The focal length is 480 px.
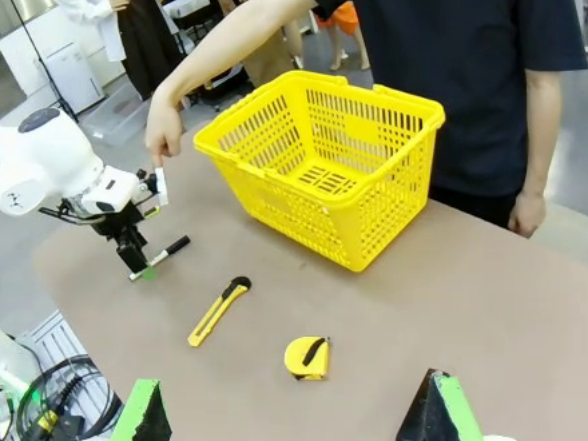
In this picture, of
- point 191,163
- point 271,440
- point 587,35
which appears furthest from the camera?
point 587,35

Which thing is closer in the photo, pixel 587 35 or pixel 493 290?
pixel 493 290

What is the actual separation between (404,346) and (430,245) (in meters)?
0.189

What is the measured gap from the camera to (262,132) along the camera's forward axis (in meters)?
0.889

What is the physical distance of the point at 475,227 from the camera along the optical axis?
2.459 feet

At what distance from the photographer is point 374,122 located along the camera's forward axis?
802 millimetres

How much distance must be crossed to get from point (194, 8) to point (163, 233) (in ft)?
7.874

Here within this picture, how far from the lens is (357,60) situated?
3.288 metres

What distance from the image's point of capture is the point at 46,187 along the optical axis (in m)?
0.660

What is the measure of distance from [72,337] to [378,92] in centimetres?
82.1

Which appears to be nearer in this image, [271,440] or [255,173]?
[271,440]

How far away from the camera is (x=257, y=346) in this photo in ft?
2.278

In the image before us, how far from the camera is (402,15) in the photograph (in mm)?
753

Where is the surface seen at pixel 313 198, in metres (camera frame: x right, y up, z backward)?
(0.025, 0.028, -0.618)

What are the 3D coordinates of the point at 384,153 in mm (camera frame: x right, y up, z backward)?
(156, 117, -827)

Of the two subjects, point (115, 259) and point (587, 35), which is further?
point (587, 35)

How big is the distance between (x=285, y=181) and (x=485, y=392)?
1.253 ft

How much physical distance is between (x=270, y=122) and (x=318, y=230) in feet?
0.918

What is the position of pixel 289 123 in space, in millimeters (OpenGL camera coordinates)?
(-9, 186, -920)

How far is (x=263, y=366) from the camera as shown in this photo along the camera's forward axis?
0.667 m

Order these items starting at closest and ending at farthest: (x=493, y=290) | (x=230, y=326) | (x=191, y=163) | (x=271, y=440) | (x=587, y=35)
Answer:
(x=271, y=440), (x=493, y=290), (x=230, y=326), (x=191, y=163), (x=587, y=35)

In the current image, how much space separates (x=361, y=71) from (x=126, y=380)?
9.411 feet

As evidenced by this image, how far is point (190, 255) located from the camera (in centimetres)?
88.0
